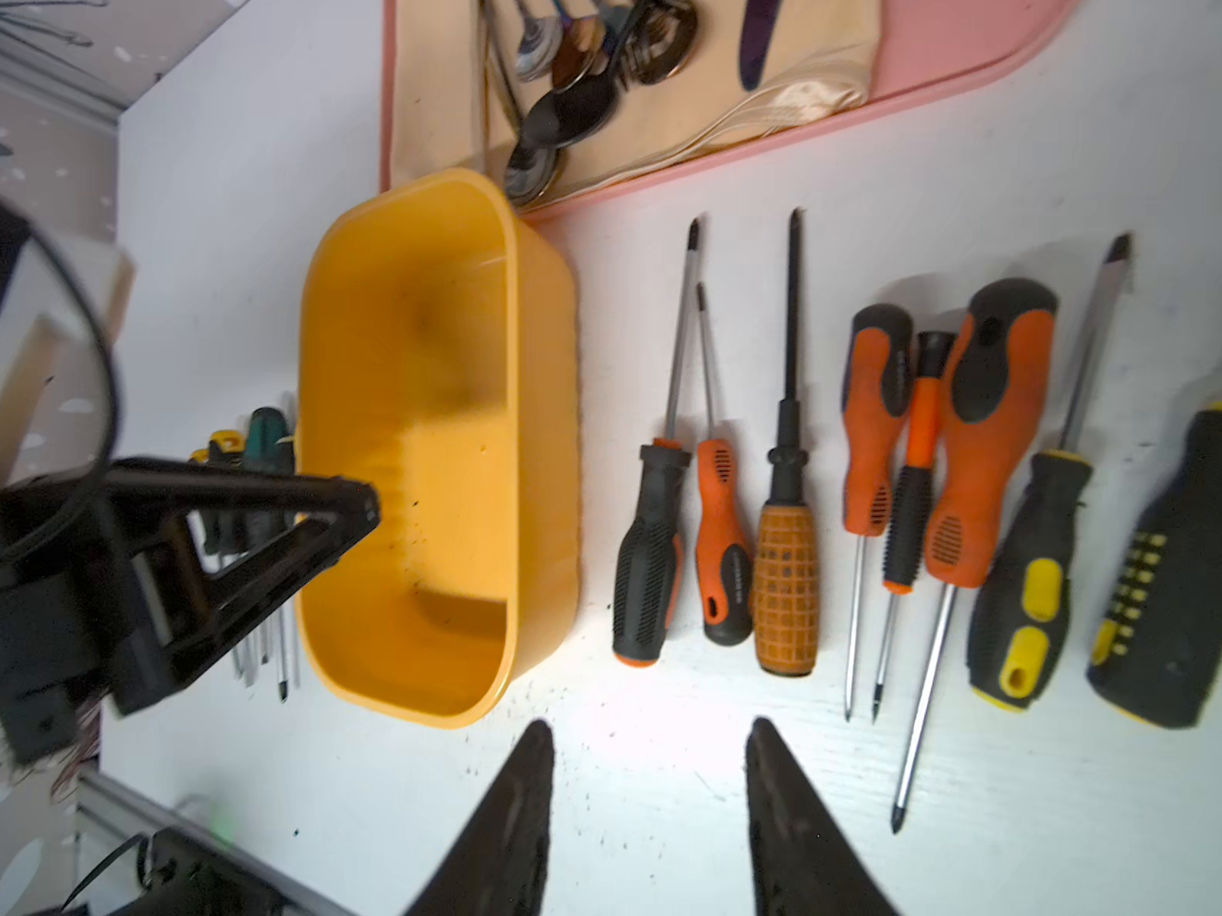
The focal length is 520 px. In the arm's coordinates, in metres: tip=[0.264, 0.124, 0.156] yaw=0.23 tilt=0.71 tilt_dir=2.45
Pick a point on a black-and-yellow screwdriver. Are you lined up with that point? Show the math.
Black-and-yellow screwdriver: at (1021, 610)
Going straight down, the gripper lands at: (790, 613)
Error right in the picture ≈ 0.076 m
Error up in the picture ≈ 0.008 m
Picture right, in the arm's axes = (cos(yaw), sin(yaw)) = (cos(0.23), sin(0.23)) = (0.974, 0.228)
Picture up, in the arm's axes = (-sin(yaw), cos(yaw)) = (-0.228, 0.974)
Move = error right × picture right + error up × picture up = 0.076 × (0.974, 0.228) + 0.008 × (-0.228, 0.974) = (0.072, 0.025) m
Goal = tip + move = (0.264, 0.124) + (0.072, 0.025) = (0.336, 0.149) m
Length of the move = √(0.072² + 0.025²) = 0.076 m
Lined up (within 0.02 m)? 0.076 ≥ 0.02, so no
